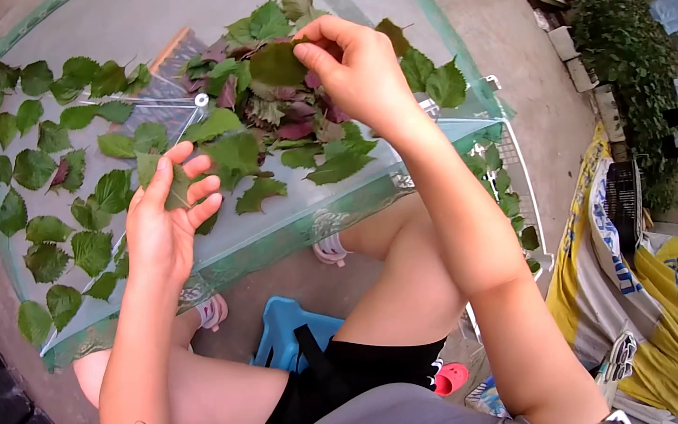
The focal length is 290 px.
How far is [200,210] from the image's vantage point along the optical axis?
25.2cm

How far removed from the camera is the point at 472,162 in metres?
0.673

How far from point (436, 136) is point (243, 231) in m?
0.206

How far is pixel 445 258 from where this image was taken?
32.1 cm

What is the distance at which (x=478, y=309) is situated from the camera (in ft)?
0.958

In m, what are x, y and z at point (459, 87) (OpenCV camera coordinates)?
(0.175, -0.178, 0.362)

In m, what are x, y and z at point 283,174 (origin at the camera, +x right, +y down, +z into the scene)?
(-0.071, -0.048, 0.362)

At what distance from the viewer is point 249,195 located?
338 mm

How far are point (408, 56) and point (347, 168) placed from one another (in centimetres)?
21.8

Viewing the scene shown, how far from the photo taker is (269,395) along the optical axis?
1.277ft

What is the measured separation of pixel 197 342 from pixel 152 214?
2.139ft

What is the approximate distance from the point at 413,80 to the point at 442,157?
232 millimetres

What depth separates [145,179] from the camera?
22.4 cm

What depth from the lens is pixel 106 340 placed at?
8.69 inches

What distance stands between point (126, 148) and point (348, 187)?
0.397 m

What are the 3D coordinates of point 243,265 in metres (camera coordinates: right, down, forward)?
(-0.095, 0.054, 0.276)

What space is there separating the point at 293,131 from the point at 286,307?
49.3 cm

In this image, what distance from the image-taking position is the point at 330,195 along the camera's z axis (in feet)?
0.975
